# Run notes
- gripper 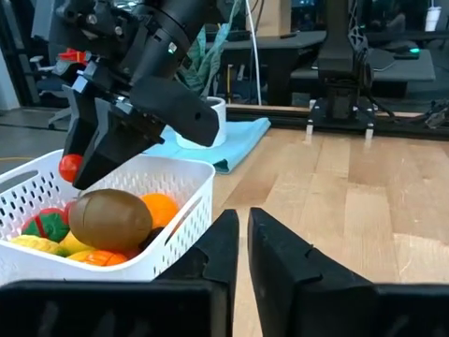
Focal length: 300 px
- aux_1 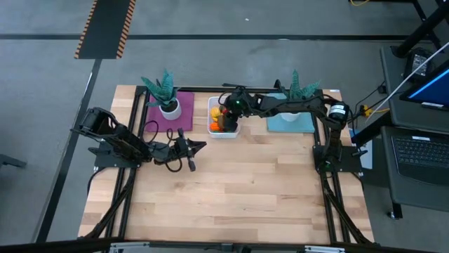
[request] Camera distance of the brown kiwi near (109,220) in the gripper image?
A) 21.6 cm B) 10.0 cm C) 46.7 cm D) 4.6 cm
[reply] A) 21.6 cm
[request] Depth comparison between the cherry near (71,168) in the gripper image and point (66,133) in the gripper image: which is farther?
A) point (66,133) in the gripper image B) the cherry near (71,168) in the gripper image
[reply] A) point (66,133) in the gripper image
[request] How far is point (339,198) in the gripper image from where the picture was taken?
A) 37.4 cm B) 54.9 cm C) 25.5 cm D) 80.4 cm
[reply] A) 37.4 cm
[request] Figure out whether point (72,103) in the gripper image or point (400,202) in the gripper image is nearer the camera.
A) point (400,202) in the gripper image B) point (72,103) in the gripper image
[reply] B) point (72,103) in the gripper image
